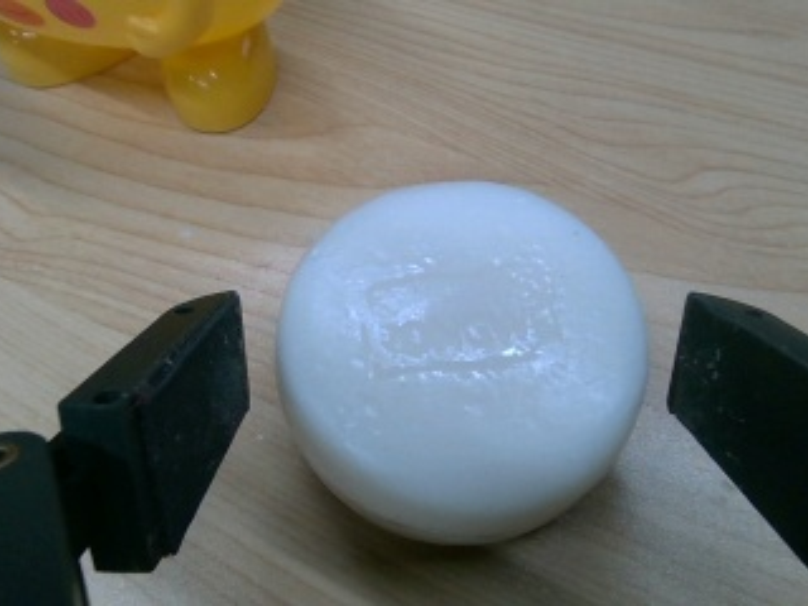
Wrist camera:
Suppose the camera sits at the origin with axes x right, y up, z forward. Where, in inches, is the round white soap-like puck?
(0.3, -0.3, 3.5)
